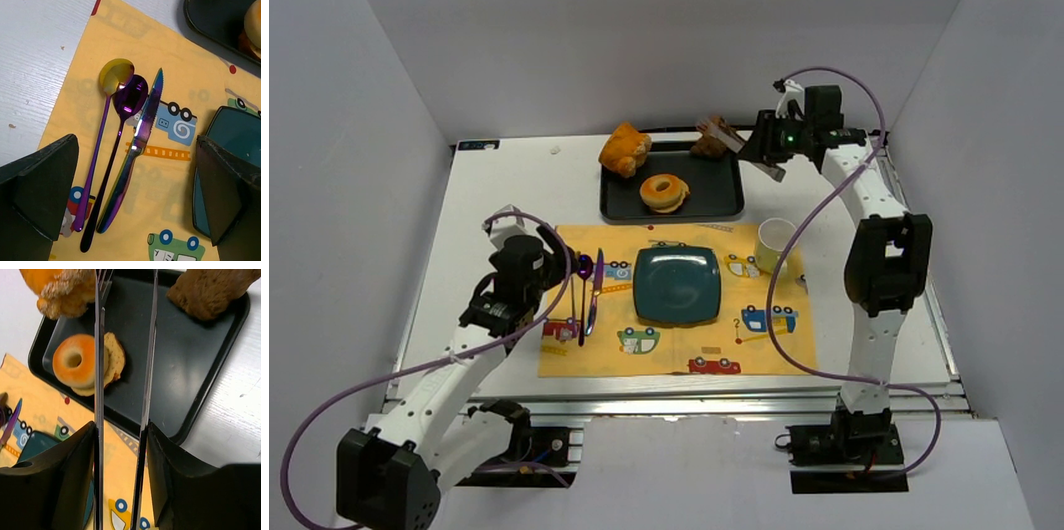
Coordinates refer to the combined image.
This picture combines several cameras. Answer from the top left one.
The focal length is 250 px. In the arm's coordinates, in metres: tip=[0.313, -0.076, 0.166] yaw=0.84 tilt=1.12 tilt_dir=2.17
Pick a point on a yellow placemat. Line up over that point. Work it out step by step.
Yellow placemat: at (173, 176)
Going straight down, the gripper lands at: (83, 148)
Gap right in the picture: about 0.118 m
Gap up in the picture: about -0.035 m
Picture right, in the arm's axes = (cos(yaw), sin(yaw)) = (cos(0.84), sin(0.84)) = (0.667, 0.745)
Picture up, in the arm's axes = (-sin(yaw), cos(yaw)) = (-0.745, 0.667)
Move = gap right * picture right + gap up * picture up = 0.118 * (0.667, 0.745) + (-0.035) * (-0.745, 0.667) = (0.105, 0.065) m
Target = tip + move = (0.313, -0.076) + (0.105, 0.065) = (0.418, -0.011) m
Length of the move = sqrt(0.105^2 + 0.065^2) = 0.123 m
Lined up to begin with (within 0.02 m)? 0.123 >= 0.02, so no
